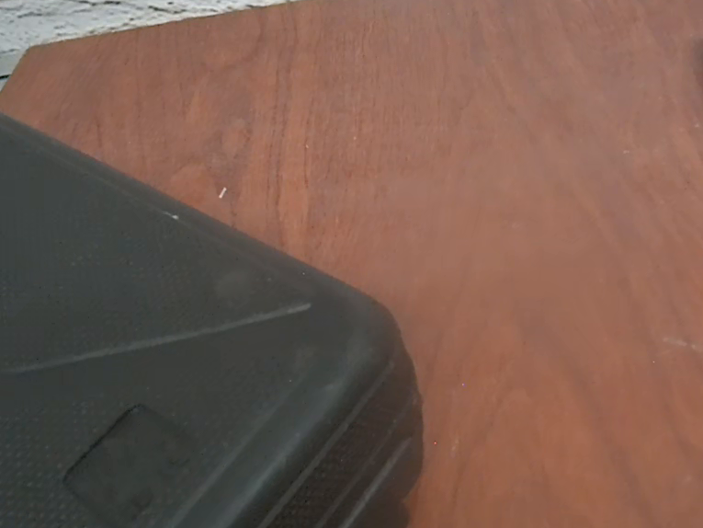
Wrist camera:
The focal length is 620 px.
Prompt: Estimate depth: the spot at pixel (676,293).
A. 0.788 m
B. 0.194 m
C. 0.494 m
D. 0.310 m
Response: B

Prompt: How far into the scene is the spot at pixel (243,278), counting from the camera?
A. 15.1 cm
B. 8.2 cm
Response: A

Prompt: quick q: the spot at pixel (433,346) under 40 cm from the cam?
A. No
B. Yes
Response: B

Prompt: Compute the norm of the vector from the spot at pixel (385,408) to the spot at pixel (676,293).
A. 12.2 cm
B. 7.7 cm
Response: A

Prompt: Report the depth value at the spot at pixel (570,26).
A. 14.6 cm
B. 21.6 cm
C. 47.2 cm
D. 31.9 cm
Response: D

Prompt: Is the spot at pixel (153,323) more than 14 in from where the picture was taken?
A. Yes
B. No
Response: B

